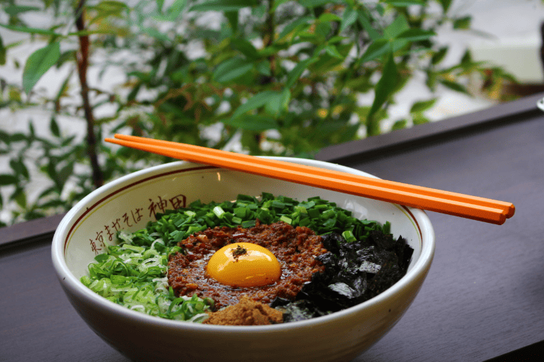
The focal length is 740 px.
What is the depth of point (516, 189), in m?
0.55
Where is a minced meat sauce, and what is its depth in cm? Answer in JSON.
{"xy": [260, 234], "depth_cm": 44.5}
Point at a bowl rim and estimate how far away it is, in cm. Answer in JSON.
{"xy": [241, 329], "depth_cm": 31.8}
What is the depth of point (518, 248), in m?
0.48
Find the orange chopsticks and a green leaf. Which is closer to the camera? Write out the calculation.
Orange chopsticks: at (330, 180), depth ≈ 42.7 cm
Green leaf: at (385, 84), depth ≈ 51.5 cm
Comparison: 42.7 < 51.5
Closer: orange chopsticks
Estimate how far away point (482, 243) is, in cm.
48.5
